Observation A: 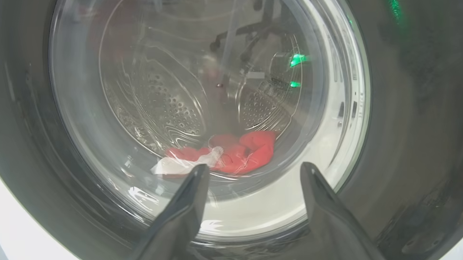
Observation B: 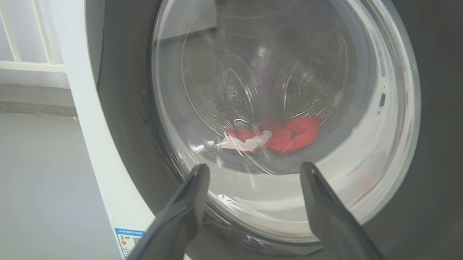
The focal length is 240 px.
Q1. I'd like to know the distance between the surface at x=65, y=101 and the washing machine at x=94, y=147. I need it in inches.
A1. 40.4

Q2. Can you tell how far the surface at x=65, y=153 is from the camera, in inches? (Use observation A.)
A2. 12.1

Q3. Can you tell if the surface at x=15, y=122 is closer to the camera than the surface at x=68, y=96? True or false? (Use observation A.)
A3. True.

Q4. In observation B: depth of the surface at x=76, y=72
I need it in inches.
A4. 14.4

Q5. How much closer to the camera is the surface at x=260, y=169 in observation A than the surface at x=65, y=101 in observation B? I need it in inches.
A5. 34.7

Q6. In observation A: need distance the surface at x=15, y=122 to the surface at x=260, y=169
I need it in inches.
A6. 11.8

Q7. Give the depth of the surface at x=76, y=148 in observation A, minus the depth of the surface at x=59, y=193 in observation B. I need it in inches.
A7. -19.5

